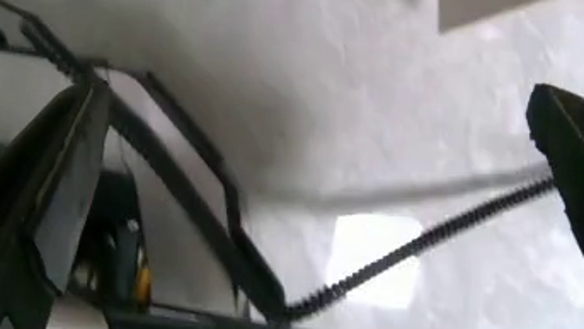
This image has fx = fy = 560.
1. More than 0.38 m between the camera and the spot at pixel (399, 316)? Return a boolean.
True
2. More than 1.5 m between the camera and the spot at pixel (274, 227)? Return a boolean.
False
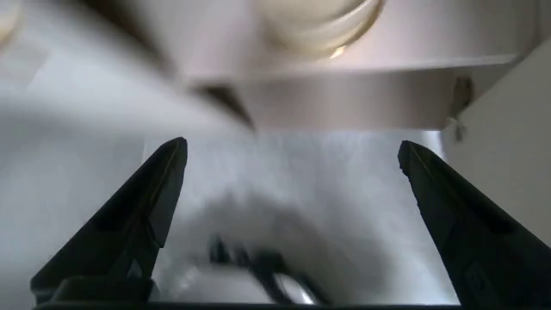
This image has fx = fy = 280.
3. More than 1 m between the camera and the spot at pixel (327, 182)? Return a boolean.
False
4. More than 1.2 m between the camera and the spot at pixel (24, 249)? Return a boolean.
False
